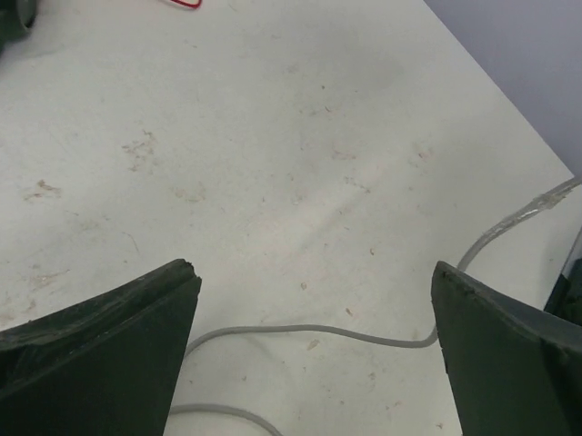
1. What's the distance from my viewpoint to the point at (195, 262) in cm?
Roughly 28.4 centimetres from the viewpoint.
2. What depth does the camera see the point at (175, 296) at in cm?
Somewhere near 13.0 centimetres.
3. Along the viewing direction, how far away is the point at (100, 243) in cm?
Around 26.5 centimetres.
